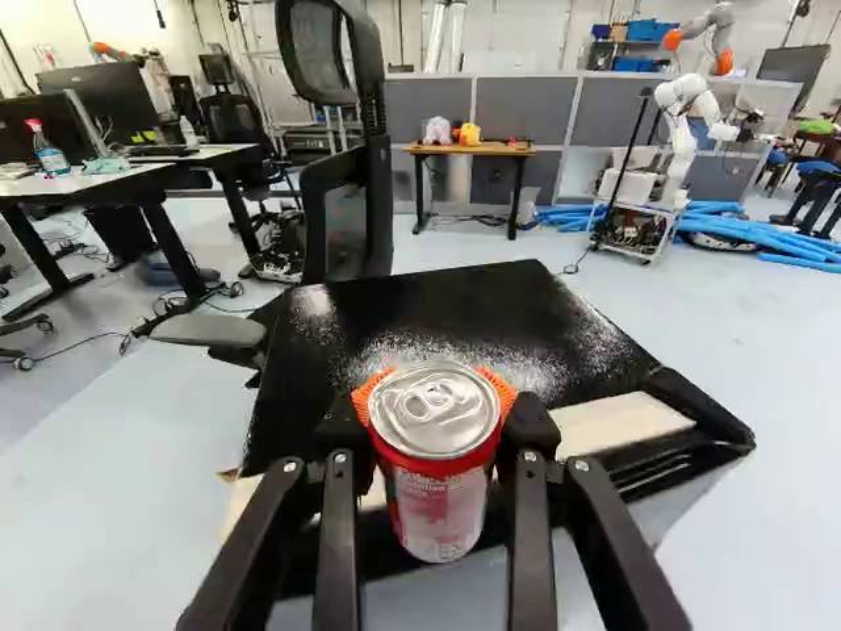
Edge to edge, the silver lid at (x=434, y=410) spans 5.7 cm.
The depth at the silver lid at (x=434, y=410) is 13.5 cm.
